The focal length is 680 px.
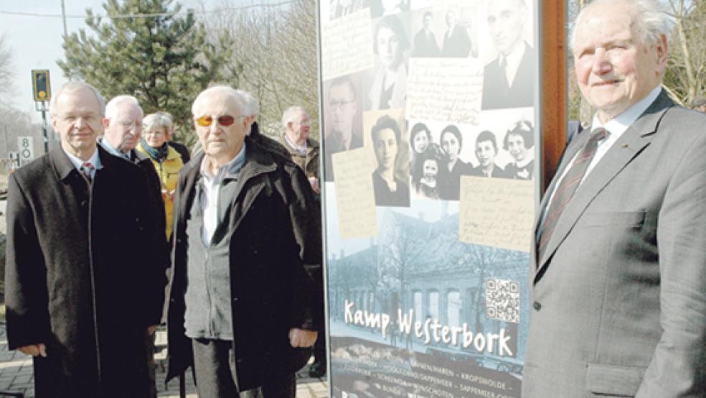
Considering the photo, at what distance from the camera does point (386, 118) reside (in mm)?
3008

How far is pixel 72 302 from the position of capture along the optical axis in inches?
132

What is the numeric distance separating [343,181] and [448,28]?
0.95 metres

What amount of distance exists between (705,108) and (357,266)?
488cm

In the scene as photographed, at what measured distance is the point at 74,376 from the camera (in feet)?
11.0

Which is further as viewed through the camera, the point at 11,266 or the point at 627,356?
the point at 11,266

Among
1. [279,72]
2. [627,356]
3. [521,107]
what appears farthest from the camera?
[279,72]

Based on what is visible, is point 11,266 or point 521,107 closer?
point 521,107

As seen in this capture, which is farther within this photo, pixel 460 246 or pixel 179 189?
pixel 179 189

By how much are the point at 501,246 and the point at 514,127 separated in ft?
1.48

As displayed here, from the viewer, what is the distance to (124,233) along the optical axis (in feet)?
11.5

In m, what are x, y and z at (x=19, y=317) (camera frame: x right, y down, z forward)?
(-1.60, 0.57, 3.27)

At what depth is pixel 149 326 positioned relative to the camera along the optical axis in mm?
3705

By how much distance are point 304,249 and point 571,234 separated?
168cm

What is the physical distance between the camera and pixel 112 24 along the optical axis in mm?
18641

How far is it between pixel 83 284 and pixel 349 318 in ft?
4.31

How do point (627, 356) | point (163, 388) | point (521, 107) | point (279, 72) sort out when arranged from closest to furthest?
point (627, 356) < point (521, 107) < point (163, 388) < point (279, 72)

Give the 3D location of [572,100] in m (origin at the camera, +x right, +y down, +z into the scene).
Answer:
(4.69, -2.10, 14.57)

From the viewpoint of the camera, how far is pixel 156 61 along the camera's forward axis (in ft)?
59.8

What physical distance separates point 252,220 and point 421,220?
835 millimetres

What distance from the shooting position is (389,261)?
3057 mm

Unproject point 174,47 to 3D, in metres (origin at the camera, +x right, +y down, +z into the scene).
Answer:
(-4.92, -4.17, 18.86)

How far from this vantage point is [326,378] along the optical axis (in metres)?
5.61
